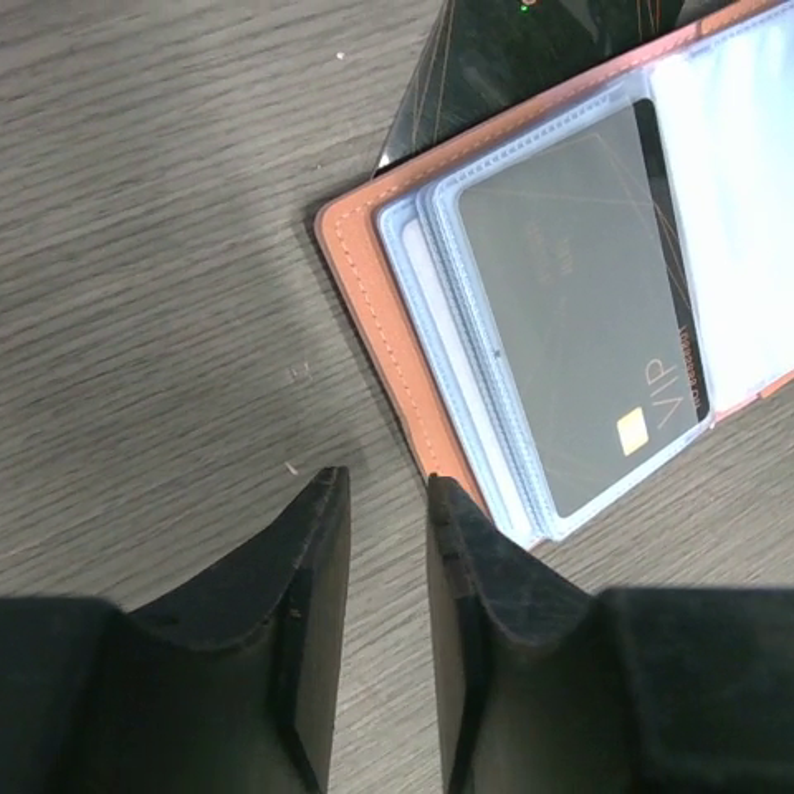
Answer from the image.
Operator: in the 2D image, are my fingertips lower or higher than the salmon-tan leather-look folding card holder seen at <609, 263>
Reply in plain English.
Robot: The fingertips are lower in the 2D image.
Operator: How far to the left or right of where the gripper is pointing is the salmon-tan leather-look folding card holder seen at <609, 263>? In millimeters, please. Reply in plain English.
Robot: Relative to the jaws, the side-to-side position of the salmon-tan leather-look folding card holder seen at <609, 263> is 53mm to the right.
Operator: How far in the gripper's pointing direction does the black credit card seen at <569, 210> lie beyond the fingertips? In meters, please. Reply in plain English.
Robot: Only counting the approach direction, the black credit card seen at <569, 210> is forward of the fingertip plane by 0.050m.
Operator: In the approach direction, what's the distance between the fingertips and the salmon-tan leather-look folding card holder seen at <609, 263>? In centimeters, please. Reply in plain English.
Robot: Projected onto the approach axis, the distance from the fingertips to the salmon-tan leather-look folding card holder seen at <609, 263> comes to 4.8cm.
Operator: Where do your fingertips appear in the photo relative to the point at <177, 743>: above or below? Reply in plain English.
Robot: In the photo, the fingertips are above the point at <177, 743>.
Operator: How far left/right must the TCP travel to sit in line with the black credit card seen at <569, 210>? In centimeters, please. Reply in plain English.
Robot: The lateral shift required before the jaws line up with the black credit card seen at <569, 210> is 4.1cm to the right.
